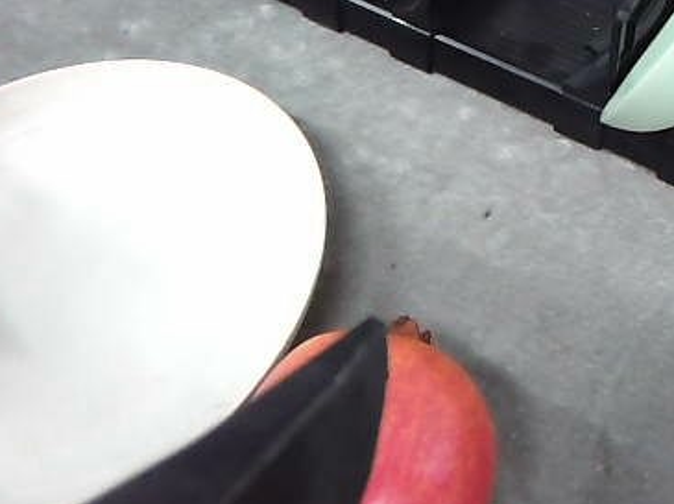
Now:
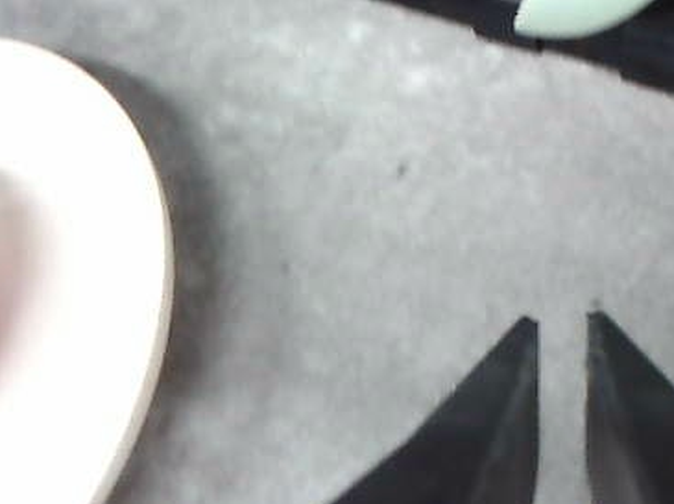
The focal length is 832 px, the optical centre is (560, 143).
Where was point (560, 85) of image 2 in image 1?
[611, 173]
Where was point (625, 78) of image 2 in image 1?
[658, 176]
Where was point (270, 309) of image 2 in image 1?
[378, 294]
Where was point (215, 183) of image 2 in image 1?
[346, 201]
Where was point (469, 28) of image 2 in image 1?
[549, 124]
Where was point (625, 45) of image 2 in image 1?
[664, 151]
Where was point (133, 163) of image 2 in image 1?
[298, 173]
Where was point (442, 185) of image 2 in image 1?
[516, 228]
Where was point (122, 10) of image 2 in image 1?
[290, 68]
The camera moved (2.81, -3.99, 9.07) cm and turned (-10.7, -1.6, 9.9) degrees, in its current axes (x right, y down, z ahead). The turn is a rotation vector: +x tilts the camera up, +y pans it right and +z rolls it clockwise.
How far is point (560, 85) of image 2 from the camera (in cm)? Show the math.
Match in image 1: (611, 173)
Lens distortion: small
With the camera's turn undone = (611, 173) rotated by (10.7, 1.6, -9.9) degrees = (626, 6)
Disparity in y = 6 − 85 = -79 px
Pixels from centre = 6 − 143 = -137 px
Depth = (focal length × move down − pixels from centre × move ahead) / disparity = (832 × (-3.99) − (-137) × 9.07) / (-79) = (-3319.68 − (-1242.59)) / (-79) = -2077.09 / (-79) = 26.3 cm
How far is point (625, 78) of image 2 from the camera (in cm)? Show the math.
Match in image 1: (658, 176)
Lens distortion: small
With the camera's turn undone = (658, 176) rotated by (10.7, 1.6, -9.9) degrees = (674, 1)
Disparity in y = 1 − 78 = -77 px
Pixels from centre = 1 − 143 = -142 px
Depth = (focal length × move down − pixels from centre × move ahead) / disparity = (832 × (-3.99) − (-142) × 9.07) / (-77) = (-3319.68 − (-1287.94)) / (-77) = -2031.74 / (-77) = 26.4 cm
